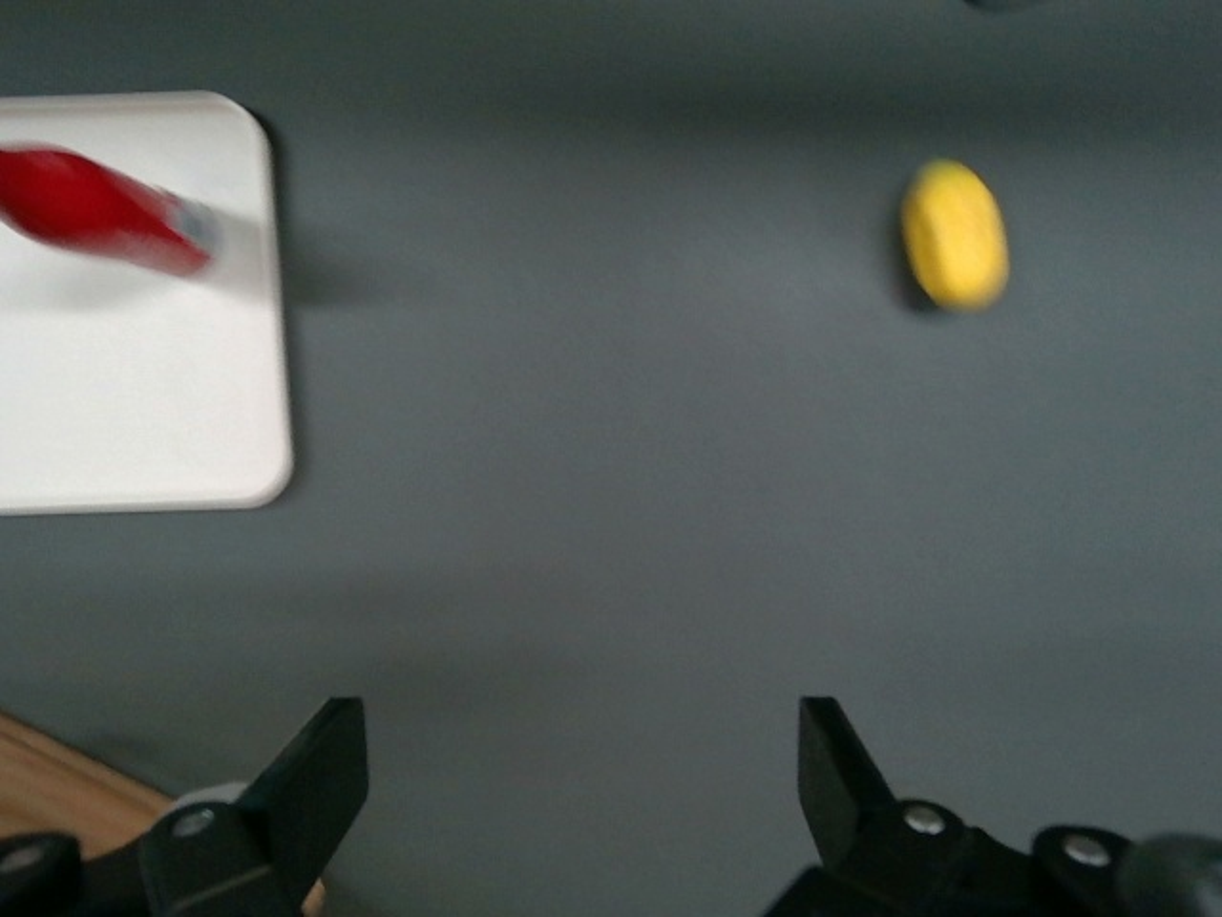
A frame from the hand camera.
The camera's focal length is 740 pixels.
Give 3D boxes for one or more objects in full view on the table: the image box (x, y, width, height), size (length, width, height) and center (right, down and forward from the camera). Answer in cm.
yellow lemon: [901, 160, 107, 151], [9.2, 5.4, 5.2], [21.2, -13.8, 46.4] cm

